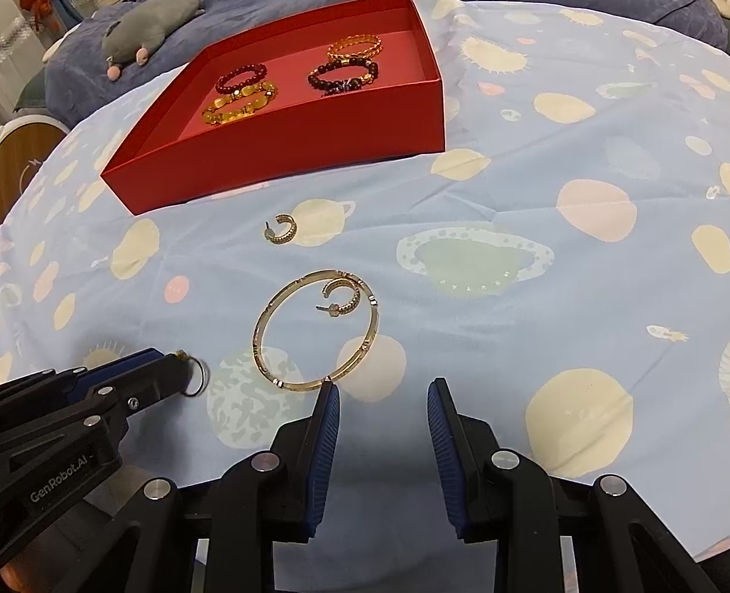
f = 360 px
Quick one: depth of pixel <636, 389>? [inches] 4.5 in.
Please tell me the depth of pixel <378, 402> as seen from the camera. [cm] 14.0 cm or so.
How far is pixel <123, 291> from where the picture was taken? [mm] Pixel <123, 291> sits about 211 mm away.
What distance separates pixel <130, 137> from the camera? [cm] 23.4 cm, roughly.
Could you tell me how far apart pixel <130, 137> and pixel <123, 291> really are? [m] Close to 0.132 m.
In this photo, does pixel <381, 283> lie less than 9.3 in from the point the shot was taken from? Yes.
